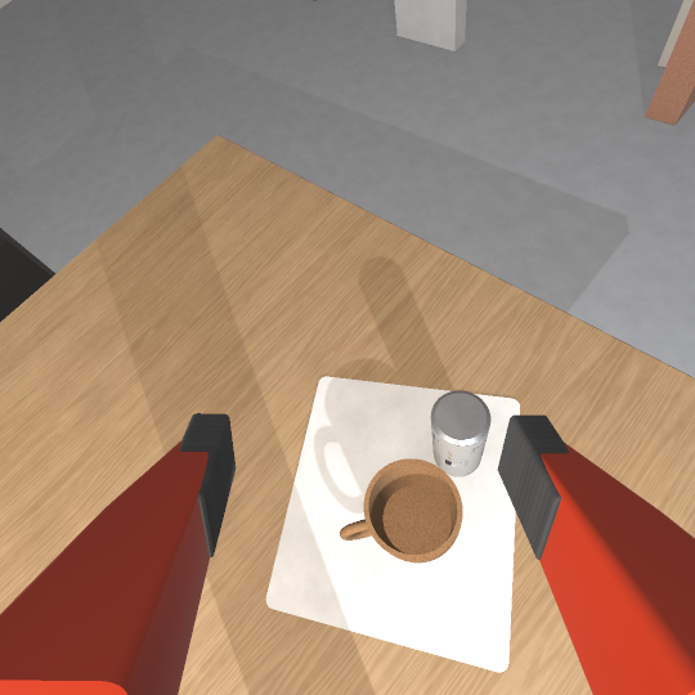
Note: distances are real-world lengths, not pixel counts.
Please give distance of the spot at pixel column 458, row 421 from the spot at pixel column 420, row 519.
154 millimeters
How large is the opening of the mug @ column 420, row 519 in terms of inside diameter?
83 millimeters
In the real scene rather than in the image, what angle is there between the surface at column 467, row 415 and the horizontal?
0°
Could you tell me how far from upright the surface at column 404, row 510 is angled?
90°
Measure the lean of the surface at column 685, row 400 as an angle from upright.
90°
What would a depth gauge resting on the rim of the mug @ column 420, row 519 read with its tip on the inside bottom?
84 millimeters
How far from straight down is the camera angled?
30°
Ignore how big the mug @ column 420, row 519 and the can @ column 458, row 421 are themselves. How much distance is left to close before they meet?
15 millimeters
